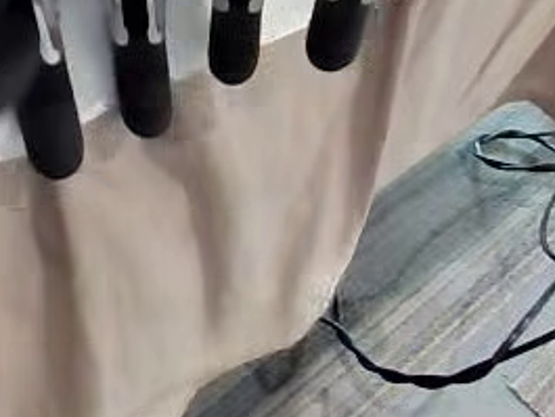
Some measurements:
- Tell me the distance between the camera and the spot at pixel 346,195. Report lengths in millimetres. Leave out the unit.
= 315
- How far from the camera would you say the spot at pixel 59,139 is (millimetres)? Leave out the unit.
= 160
- Which is closer: the spot at pixel 74,139, the spot at pixel 447,401?
= spot at pixel 74,139
- Depth to the spot at pixel 350,340, please. Report lengths in millimetres. Leave out the unit.
= 780
- distance from camera to the spot at pixel 489,279 (millimetres)? Leave out the unit.
= 869
- How far do you reckon the spot at pixel 447,401 is from the spot at pixel 231,47 (millimetres)? Leave out the unit.
= 682
- Looking at this photo, what's the depth of the spot at pixel 231,47 (millimetres)? Leave out the unit.
= 166
